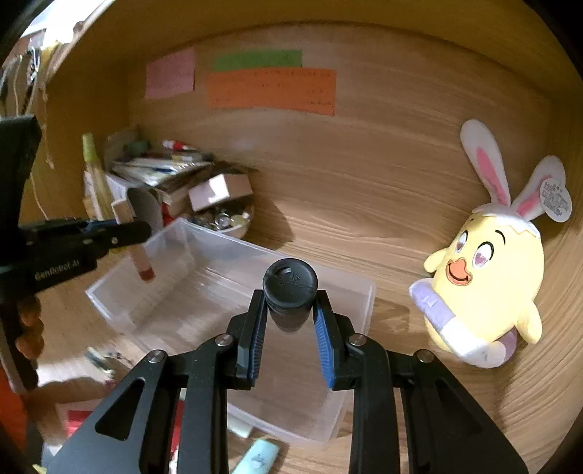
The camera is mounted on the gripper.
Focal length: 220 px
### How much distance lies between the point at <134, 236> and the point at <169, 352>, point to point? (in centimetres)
13.8 cm

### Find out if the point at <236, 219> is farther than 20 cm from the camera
yes

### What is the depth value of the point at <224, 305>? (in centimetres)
26.9 cm

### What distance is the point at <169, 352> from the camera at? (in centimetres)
20.5 cm

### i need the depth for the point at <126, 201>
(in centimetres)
14.9 cm

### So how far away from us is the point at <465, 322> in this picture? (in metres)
0.157 m

